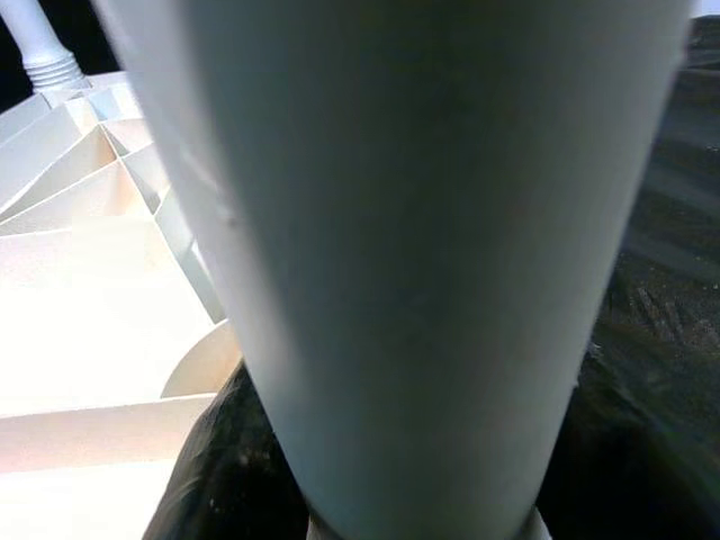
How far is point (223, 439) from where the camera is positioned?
60 mm

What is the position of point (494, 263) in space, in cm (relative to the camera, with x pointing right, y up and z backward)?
(1.4, 0.0, -4.8)

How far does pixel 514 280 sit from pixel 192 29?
0.131ft

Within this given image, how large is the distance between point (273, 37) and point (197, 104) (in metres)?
0.01

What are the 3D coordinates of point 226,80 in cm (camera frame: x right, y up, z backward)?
(-1.2, 1.7, -4.2)

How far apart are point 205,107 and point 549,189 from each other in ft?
0.11

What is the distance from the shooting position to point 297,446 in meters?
0.06

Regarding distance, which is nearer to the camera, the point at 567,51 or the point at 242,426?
the point at 567,51

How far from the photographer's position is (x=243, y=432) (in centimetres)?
6.0

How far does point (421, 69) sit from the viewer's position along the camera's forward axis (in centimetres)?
3.9

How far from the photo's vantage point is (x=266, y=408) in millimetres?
60

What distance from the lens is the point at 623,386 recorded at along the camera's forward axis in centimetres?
6.2

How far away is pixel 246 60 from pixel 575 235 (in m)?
0.04

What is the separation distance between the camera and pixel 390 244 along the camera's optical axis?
47 mm

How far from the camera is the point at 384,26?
0.04 m

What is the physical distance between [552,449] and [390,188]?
0.140ft

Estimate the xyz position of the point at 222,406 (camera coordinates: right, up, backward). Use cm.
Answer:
(-1.9, -2.0, -6.4)

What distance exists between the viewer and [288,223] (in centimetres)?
4.8
